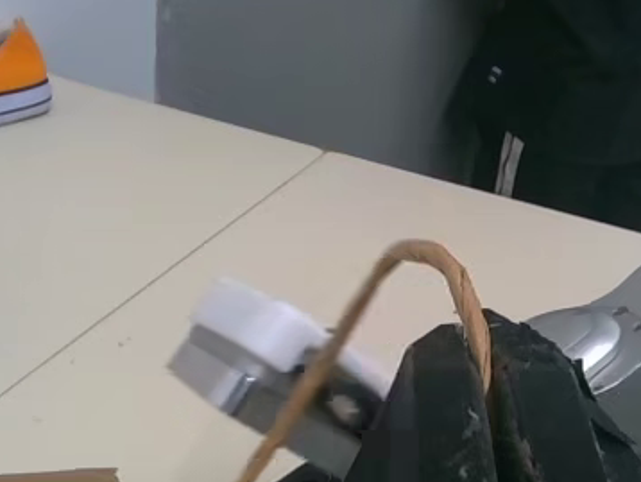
Input: Tell me the depth offset from the spot at column 618, row 457 to the person at column 598, row 17. [centimeters] Reply in plain English.
Output: The person at column 598, row 17 sits 83.3 cm further back.
Input: Depth of the spot at column 461, row 115 from the viewer in centimeters? Reply in plain English.
Output: 102.9 cm.
Input: Along the viewing direction, how far away is the spot at column 514, row 171 in centimeters? Reply in plain English.
Output: Its depth is about 102.2 cm.
Input: how far apart the spot at column 514, row 171 and the person at column 598, row 17
[centimeters] Reply in plain English.
Output: Roughly 23.7 cm in a straight line.
